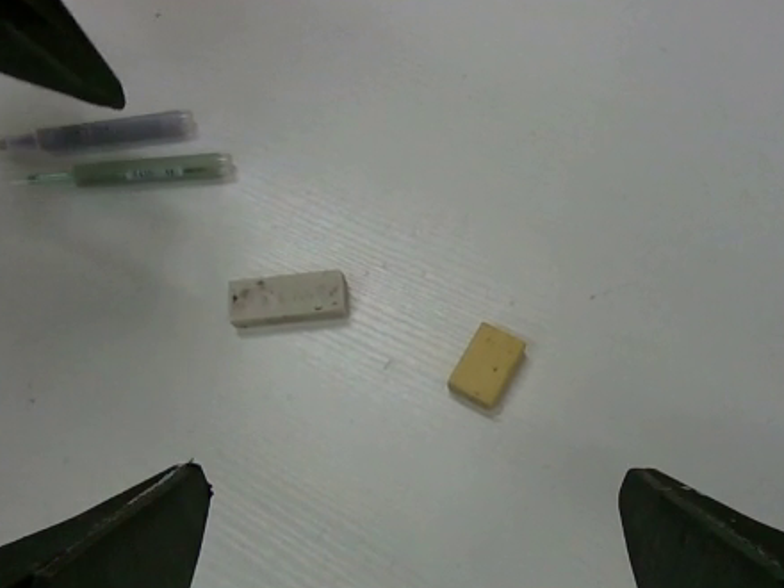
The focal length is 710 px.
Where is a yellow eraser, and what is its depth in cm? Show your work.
Pixel: (480, 378)
Edges: (468, 400), (505, 333)
Span in pixels = √((505 - 468)² + (400 - 333)²) = 77 px
Actual span ≈ 3.4 cm
Distance = focal length × actual span / span in pixels = 710 × 3.4 / 77 = 31.4 cm
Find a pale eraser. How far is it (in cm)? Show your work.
Pixel: (314, 296)
Edges: (230, 305), (345, 293)
Span in pixels = √((345 - 230)² + (305 - 293)²) = 116 px
Actual span ≈ 5.3 cm
Distance = focal length × actual span / span in pixels = 710 × 5.3 / 116 = 32.4 cm
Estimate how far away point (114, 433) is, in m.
0.319
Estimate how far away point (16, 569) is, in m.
0.090
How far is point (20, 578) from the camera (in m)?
0.086
